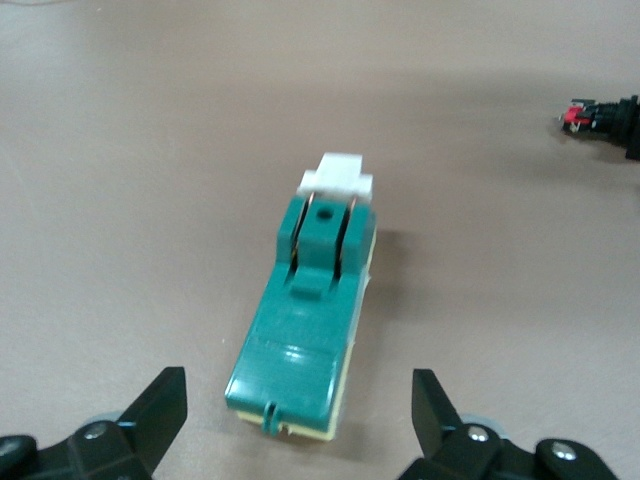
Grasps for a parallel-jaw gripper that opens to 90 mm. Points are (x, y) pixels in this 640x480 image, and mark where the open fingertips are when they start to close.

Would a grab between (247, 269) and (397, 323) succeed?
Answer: Yes

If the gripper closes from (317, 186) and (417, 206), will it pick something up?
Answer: No

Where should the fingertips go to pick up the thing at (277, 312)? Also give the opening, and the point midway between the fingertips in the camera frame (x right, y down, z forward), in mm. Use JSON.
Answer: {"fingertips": [[258, 277], [383, 300]], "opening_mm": 67, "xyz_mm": [-2, 23, 200]}

